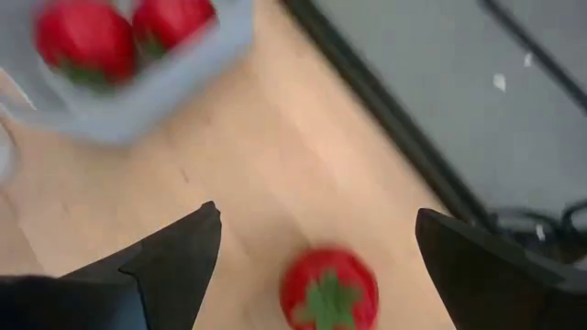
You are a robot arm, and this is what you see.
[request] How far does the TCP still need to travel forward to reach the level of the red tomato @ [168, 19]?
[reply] 0.142 m
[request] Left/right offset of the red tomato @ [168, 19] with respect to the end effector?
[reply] left by 0.103 m
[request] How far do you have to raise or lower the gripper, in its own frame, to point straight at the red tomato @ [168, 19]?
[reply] up by 0.080 m
